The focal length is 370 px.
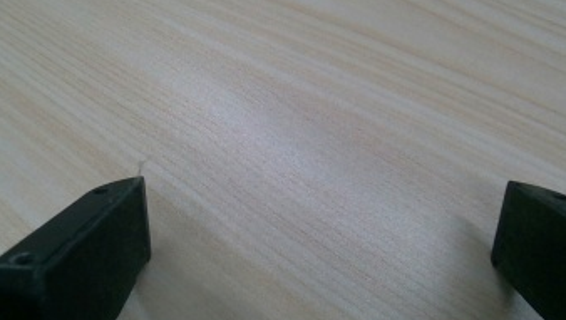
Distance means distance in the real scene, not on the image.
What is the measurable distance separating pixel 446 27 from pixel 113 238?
0.439 ft

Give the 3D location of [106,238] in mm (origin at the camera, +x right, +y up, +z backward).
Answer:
(-32, -14, -66)

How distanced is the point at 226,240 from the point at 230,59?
6.6 centimetres

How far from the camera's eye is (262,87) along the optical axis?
0.409ft

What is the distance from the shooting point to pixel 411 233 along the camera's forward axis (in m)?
0.101

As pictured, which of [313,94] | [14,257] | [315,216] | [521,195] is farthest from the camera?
[313,94]

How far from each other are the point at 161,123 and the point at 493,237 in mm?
105

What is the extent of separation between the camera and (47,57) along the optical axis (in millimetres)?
131

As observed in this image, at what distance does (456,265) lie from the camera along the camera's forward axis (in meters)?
0.097

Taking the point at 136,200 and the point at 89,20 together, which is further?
the point at 89,20

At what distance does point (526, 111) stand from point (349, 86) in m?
0.059

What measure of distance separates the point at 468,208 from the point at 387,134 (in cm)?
3.2

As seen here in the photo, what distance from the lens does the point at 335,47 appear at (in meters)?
0.133

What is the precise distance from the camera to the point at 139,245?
8.4 centimetres

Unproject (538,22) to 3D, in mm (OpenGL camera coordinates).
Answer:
(98, 53, -139)

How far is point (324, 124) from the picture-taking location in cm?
11.8

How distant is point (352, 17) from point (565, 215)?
0.102 m

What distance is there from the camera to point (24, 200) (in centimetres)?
10.6

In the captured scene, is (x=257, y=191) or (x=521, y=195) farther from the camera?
(x=257, y=191)

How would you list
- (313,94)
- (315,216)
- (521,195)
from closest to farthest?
(521,195), (315,216), (313,94)

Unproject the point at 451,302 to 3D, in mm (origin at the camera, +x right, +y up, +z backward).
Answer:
(43, -37, -92)

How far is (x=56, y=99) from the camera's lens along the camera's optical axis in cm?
12.3

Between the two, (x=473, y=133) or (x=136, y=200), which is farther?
(x=473, y=133)
